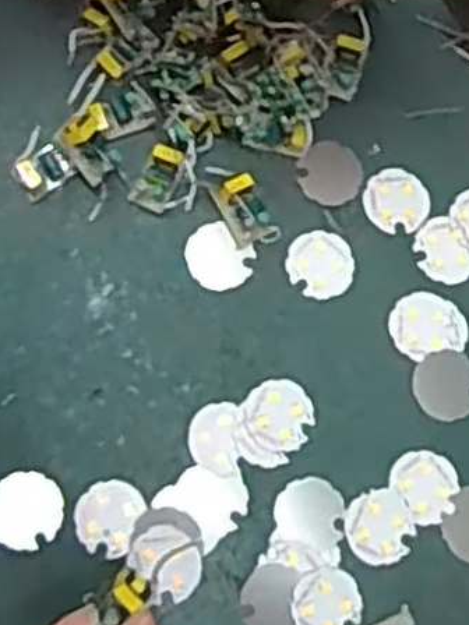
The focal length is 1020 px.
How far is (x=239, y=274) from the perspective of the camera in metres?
0.378

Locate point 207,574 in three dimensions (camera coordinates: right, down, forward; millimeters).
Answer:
(-10, 87, 365)

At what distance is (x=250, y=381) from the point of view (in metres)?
0.373

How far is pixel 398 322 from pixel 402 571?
8.4 cm

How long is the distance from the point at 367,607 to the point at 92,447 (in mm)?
107

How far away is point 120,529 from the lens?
362 mm

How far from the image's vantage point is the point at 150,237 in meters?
0.376

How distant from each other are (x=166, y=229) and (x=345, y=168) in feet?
0.238

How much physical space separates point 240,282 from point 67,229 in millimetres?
67

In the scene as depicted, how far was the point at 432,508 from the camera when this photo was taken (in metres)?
0.376

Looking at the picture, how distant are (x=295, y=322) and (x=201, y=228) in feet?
0.159

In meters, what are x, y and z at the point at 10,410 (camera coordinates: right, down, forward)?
(-0.079, 0.034, 0.363)

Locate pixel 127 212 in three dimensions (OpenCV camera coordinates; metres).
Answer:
(-0.040, -0.037, 0.375)

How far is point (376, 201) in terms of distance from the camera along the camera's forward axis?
0.389 meters

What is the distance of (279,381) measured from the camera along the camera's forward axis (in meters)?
0.374

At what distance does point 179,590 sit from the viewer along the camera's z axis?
0.361m

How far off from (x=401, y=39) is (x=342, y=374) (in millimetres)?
133

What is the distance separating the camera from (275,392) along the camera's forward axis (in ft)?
1.225
